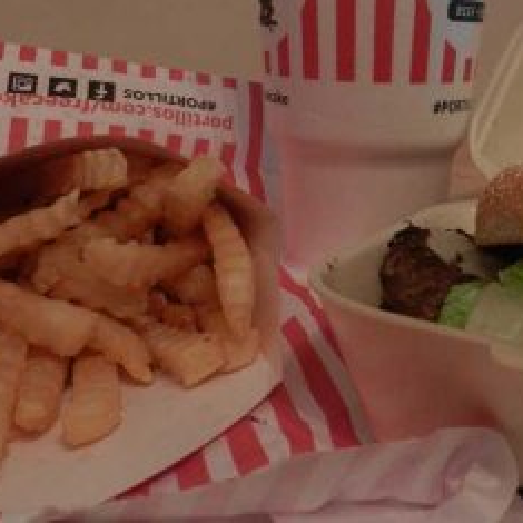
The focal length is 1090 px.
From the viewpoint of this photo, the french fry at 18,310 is 30.8 centimetres away.
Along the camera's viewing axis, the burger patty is 30.8 centimetres out.
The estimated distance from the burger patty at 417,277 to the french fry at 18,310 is 11.3 centimetres.
